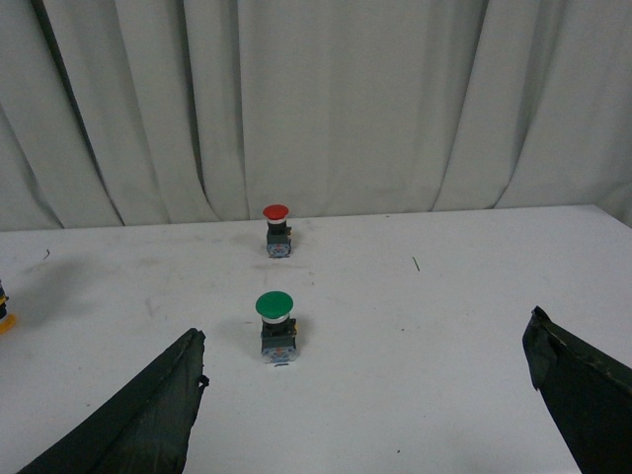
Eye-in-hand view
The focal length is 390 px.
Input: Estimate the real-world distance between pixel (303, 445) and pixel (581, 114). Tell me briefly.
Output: The Euclidean distance from pixel (303, 445) to pixel (581, 114) measures 637 millimetres.
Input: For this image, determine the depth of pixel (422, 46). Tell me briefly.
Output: The range from the camera to pixel (422, 46) is 555 millimetres.
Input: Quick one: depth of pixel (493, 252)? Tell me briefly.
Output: The camera sees pixel (493, 252) at a depth of 608 millimetres.
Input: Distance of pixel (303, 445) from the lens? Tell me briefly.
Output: From the viewpoint of this photo, pixel (303, 445) is 346 millimetres away.
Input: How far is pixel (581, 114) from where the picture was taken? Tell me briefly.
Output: The distance from the camera to pixel (581, 114) is 617 millimetres.
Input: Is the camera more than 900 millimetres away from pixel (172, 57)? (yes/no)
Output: No.
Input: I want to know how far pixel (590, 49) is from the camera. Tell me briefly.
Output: Pixel (590, 49) is at a depth of 560 millimetres.
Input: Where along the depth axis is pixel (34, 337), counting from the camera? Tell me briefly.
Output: The z-distance from the camera to pixel (34, 337) is 474 millimetres.
